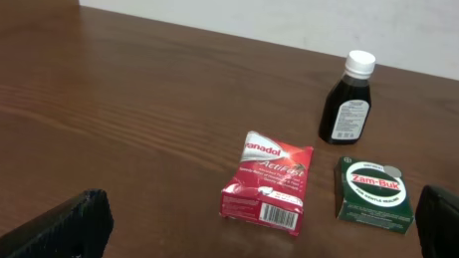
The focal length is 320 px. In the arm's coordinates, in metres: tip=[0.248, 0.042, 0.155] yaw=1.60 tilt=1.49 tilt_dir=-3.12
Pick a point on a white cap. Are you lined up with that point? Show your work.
White cap: at (360, 60)
Where the gripper would land if lowered straight down: below the image
Gap right in the image: about 0.116 m
Gap up in the image: about 0.240 m
Image right, in the arm's axes = (cos(yaw), sin(yaw)) = (cos(1.60), sin(1.60)) = (-0.029, 1.000)
Image up, in the arm's axes = (-sin(yaw), cos(yaw)) = (-1.000, -0.029)
Move = gap right * image right + gap up * image up = 0.116 * (-0.029, 1.000) + 0.240 * (-1.000, -0.029) = (-0.243, 0.109) m
Goal = tip + move = (0.248, 0.042) + (-0.243, 0.109) = (0.005, 0.151) m
Distance to move = sqrt((-0.243)^2 + 0.109^2) = 0.266 m
Lined up (within 0.02 m)? 0.266 >= 0.02, so no
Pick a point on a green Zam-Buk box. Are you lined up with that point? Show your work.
Green Zam-Buk box: at (371, 198)
Where the gripper would land if lowered straight down: below the image
Gap right in the image: about 0.121 m
Gap up in the image: about 0.133 m
Image right, in the arm's axes = (cos(yaw), sin(yaw)) = (cos(1.60), sin(1.60)) = (-0.029, 1.000)
Image up, in the arm's axes = (-sin(yaw), cos(yaw)) = (-1.000, -0.029)
Move = gap right * image right + gap up * image up = 0.121 * (-0.029, 1.000) + 0.133 * (-1.000, -0.029) = (-0.137, 0.117) m
Goal = tip + move = (0.248, 0.042) + (-0.137, 0.117) = (0.111, 0.159) m
Distance to move = sqrt((-0.137)^2 + 0.117^2) = 0.180 m
Lined up (within 0.02 m)? 0.180 >= 0.02, so no
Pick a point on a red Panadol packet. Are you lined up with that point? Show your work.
Red Panadol packet: at (264, 192)
Where the gripper would land if lowered straight down: below the image
Gap right in the image: about 0.024 m
Gap up in the image: about 0.121 m
Image right, in the arm's axes = (cos(yaw), sin(yaw)) = (cos(1.60), sin(1.60)) = (-0.029, 1.000)
Image up, in the arm's axes = (-sin(yaw), cos(yaw)) = (-1.000, -0.029)
Move = gap right * image right + gap up * image up = 0.024 * (-0.029, 1.000) + 0.121 * (-1.000, -0.029) = (-0.122, 0.020) m
Goal = tip + move = (0.248, 0.042) + (-0.122, 0.020) = (0.126, 0.062) m
Distance to move = sqrt((-0.122)^2 + 0.020^2) = 0.124 m
Lined up (within 0.02 m)? 0.124 >= 0.02, so no
